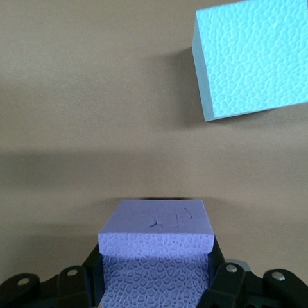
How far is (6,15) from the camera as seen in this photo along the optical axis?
0.668 ft

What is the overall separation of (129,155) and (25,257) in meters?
0.129

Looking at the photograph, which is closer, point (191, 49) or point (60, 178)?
point (191, 49)

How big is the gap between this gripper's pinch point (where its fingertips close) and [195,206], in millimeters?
35

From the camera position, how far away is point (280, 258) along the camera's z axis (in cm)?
19.8

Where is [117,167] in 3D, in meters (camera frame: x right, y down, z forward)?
(-0.030, 0.011, 0.206)

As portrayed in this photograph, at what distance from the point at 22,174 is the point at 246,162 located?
18.5 cm

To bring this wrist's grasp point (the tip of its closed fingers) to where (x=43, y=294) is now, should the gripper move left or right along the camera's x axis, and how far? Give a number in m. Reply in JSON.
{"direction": "left", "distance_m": 0.050}

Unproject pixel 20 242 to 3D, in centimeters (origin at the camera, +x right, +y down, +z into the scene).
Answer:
(-11.5, 7.7, 22.2)

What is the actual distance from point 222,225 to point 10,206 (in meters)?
0.179

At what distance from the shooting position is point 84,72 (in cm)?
20.1

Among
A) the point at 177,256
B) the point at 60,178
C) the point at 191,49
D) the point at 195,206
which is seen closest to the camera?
the point at 177,256

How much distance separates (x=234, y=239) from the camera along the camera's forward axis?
0.660ft

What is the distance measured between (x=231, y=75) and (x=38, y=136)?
0.160 meters

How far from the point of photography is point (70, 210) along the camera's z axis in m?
0.214

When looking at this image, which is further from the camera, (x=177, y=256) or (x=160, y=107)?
(x=160, y=107)

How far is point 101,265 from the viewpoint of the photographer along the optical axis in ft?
0.431

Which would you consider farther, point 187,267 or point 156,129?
point 156,129

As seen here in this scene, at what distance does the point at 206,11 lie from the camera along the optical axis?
0.427 feet

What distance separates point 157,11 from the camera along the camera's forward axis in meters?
0.190

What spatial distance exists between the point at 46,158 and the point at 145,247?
0.128m

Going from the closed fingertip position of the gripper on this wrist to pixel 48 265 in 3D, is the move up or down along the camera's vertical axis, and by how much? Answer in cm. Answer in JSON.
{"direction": "down", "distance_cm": 3.7}

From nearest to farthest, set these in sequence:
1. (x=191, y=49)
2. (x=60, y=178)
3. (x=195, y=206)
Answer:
(x=195, y=206), (x=191, y=49), (x=60, y=178)

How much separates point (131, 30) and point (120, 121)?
2.79 inches

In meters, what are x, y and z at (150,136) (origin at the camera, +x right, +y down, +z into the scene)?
(-0.003, -0.014, 0.200)

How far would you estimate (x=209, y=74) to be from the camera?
134 millimetres

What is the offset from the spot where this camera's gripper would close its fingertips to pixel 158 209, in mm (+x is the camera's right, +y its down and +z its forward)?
(0, -25, -3)
